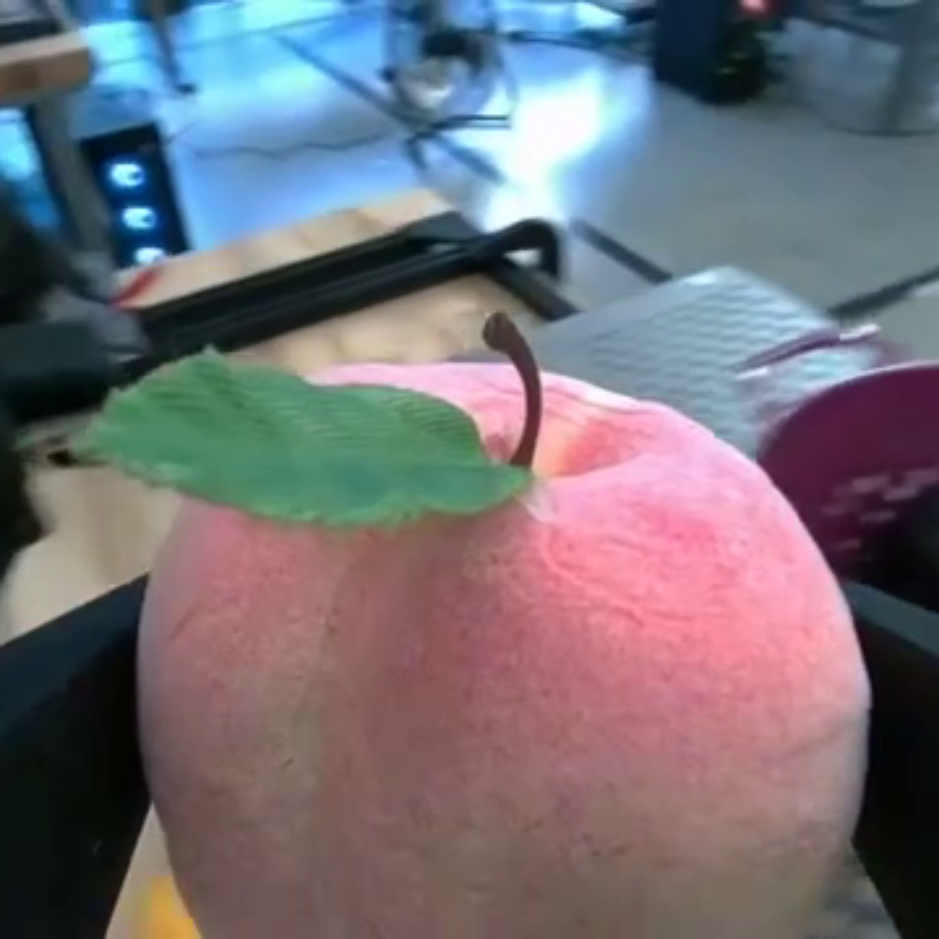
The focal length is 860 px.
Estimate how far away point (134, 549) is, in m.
0.500
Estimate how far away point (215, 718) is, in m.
0.073
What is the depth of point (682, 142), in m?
2.935
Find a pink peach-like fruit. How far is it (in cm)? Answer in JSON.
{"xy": [499, 650], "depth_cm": 6.8}
